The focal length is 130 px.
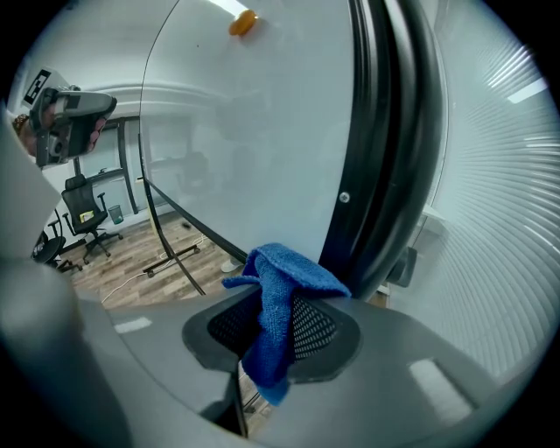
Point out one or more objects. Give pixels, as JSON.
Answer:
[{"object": "blue cloth", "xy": [278, 297]}]

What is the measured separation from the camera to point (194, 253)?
1191 mm

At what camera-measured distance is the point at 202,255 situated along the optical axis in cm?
119.0

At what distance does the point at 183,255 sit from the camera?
1139mm

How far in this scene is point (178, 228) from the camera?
1.535m

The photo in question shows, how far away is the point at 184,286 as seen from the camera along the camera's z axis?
33.30 inches
